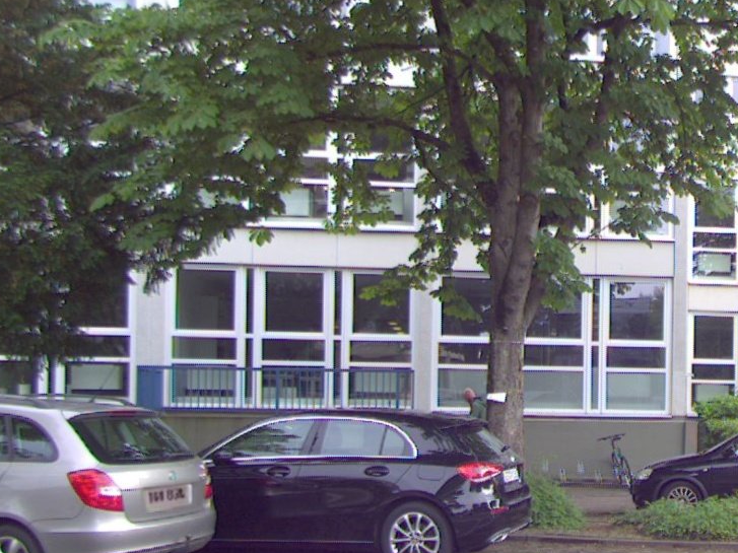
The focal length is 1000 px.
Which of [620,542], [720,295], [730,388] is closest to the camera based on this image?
[620,542]

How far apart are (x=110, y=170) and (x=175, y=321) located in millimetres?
9251

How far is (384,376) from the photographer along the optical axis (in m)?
21.7

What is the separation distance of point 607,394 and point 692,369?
40.8 ft

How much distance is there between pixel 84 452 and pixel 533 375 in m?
14.4

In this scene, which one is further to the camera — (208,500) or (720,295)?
(720,295)

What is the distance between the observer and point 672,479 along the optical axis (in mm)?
12783

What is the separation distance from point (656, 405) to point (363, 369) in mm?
6359

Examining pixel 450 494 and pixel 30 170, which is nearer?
pixel 450 494

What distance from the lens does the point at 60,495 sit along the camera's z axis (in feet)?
26.0

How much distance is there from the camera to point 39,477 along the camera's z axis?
7.86 m

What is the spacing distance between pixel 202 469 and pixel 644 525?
4.82 meters

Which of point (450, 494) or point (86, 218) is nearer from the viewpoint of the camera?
point (450, 494)

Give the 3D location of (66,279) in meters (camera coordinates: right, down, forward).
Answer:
(-3.89, 0.09, 14.47)

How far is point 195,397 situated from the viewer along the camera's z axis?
21.8 meters

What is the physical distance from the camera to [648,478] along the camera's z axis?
1300cm

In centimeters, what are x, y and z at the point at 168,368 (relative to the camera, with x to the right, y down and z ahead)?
(-407, 191, 2209)

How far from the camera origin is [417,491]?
9.04m

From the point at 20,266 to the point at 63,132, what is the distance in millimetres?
1657

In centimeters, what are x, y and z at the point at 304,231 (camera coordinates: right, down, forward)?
(-125, -87, 2185)

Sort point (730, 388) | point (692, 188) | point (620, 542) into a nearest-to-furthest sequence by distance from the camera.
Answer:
1. point (620, 542)
2. point (692, 188)
3. point (730, 388)

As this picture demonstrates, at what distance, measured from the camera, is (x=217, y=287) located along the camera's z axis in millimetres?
27099

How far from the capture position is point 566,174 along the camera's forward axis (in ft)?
35.9
